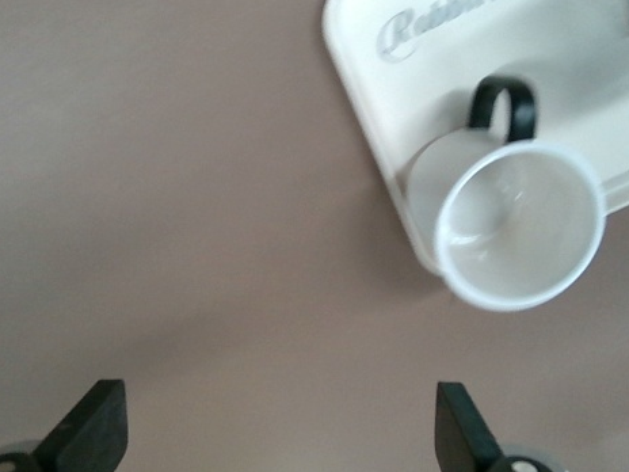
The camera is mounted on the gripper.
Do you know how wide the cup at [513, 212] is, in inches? ~3.5 in.
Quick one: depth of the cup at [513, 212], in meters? ~0.373 m.
